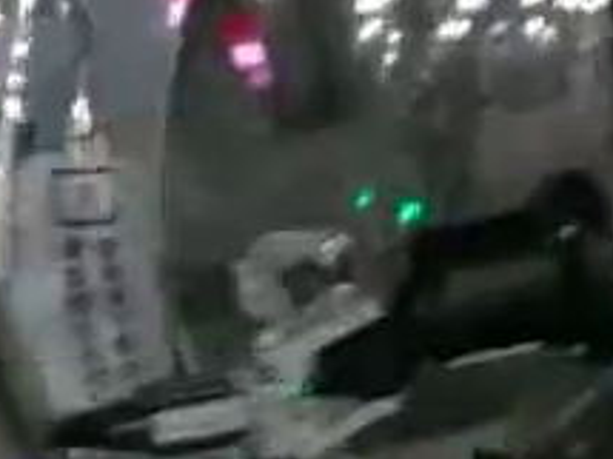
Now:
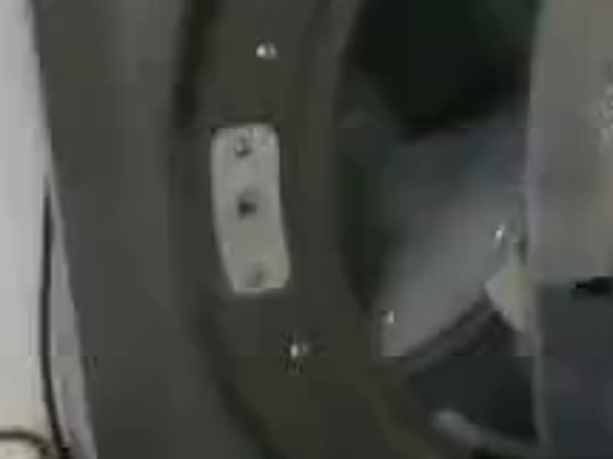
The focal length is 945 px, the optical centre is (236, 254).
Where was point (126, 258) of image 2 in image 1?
out of view
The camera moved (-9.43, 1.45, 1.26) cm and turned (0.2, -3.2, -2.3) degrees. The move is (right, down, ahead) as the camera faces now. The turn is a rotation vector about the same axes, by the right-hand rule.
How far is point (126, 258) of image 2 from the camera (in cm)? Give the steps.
In image 1: out of view, so can't triangulate
Depth by eye ≈ 49.8 cm
